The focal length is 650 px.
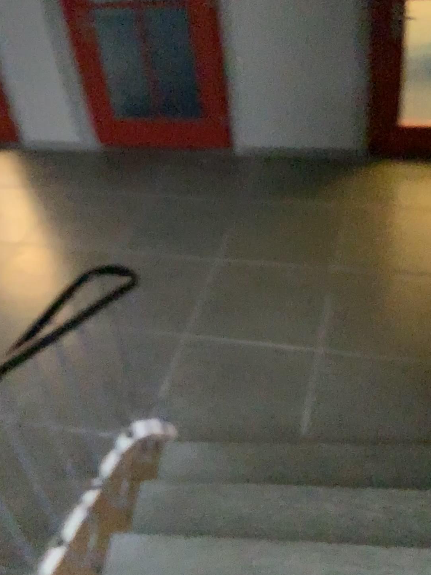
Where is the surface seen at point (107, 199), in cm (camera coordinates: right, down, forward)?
(-79, -65, 475)

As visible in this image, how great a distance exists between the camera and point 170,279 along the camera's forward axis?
393cm

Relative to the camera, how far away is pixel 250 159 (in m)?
4.89

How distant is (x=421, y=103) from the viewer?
14.9 ft

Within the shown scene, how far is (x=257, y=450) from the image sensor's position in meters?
2.74

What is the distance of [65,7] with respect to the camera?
465 centimetres

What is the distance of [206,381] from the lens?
327 centimetres

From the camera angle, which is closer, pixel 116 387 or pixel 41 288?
pixel 116 387

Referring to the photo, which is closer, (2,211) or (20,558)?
(20,558)

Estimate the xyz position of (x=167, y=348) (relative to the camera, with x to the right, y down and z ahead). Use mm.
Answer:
(-257, 325, 3479)

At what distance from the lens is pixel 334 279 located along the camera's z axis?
3.74 m

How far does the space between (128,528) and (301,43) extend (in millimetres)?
3329

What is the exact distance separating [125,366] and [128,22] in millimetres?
2630

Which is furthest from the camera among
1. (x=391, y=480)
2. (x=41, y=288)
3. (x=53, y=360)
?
(x=41, y=288)

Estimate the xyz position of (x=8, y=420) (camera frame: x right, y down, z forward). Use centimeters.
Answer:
(-98, 63, 313)

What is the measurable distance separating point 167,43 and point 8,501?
10.8ft

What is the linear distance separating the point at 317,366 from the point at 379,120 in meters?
2.17

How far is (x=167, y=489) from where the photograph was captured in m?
2.47

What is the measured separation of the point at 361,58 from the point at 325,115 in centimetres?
48

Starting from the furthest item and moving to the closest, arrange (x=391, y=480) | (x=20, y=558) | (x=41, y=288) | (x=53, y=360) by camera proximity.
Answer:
(x=41, y=288) > (x=53, y=360) > (x=20, y=558) > (x=391, y=480)

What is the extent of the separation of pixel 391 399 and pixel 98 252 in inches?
83.7

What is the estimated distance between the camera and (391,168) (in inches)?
181
